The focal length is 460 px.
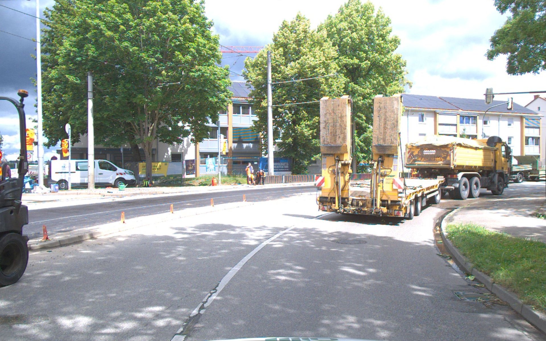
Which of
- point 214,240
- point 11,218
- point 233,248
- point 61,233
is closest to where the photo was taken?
point 11,218

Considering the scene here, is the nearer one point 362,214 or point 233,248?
point 233,248

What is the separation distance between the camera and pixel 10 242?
587 centimetres

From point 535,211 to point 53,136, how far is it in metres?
35.3

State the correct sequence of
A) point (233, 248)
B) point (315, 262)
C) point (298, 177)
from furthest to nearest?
1. point (298, 177)
2. point (233, 248)
3. point (315, 262)

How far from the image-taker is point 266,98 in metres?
39.7

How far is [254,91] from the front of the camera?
43996mm

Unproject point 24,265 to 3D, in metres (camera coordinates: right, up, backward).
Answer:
(-3.29, -1.22, -5.98)

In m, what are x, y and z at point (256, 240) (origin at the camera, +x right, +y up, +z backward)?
(-0.45, -1.46, -9.71)

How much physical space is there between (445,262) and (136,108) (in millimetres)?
29730

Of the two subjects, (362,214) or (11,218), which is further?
(362,214)

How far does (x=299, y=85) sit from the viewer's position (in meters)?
38.8

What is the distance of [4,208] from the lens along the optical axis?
565cm

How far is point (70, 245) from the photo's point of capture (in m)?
8.74

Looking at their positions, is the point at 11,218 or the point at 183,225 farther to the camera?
the point at 183,225

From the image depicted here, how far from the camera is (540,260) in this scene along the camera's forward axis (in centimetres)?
684

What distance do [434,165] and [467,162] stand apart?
2023 mm

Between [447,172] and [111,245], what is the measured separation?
18030mm

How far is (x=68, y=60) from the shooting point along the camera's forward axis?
28359mm

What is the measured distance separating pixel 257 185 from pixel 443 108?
38430mm

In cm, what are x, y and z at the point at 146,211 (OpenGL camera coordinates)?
(-446, -142, -1557)

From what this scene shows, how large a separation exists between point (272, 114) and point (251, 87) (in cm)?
404

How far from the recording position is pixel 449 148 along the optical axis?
21522 millimetres
